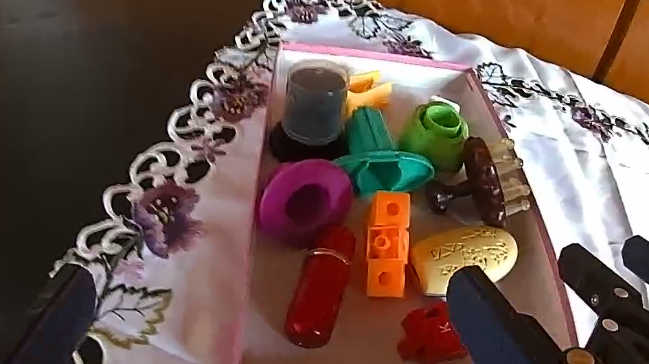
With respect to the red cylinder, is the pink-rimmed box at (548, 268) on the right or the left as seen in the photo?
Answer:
Right.
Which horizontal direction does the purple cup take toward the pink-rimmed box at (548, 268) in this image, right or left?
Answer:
Right.
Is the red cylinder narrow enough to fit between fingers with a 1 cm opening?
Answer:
No.
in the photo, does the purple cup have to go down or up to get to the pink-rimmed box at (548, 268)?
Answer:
Down.
